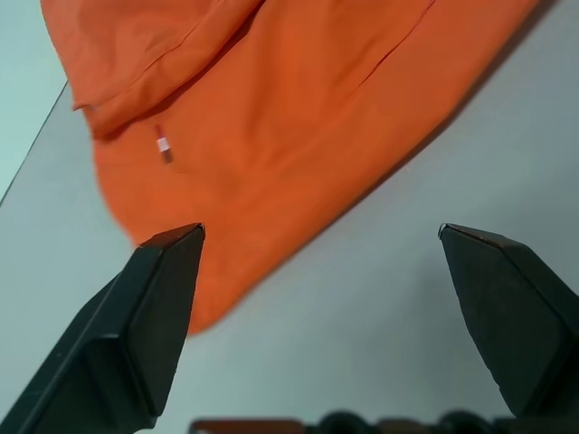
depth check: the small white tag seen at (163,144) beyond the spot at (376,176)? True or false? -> True.
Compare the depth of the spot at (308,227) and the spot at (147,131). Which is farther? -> The spot at (147,131).
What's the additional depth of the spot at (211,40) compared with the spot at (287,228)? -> 2 inches.
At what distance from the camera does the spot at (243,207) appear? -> 7 inches.
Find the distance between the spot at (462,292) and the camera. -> 4 inches.
